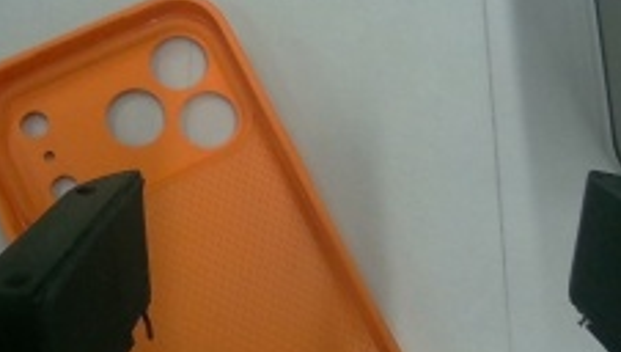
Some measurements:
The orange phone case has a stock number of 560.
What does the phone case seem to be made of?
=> It seems to be made of plastic or a rubbery material.
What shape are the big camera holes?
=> Round
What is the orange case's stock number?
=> 560
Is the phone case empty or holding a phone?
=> Empty
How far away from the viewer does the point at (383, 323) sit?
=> 15.7 centimeters
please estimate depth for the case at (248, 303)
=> 16.3 centimeters
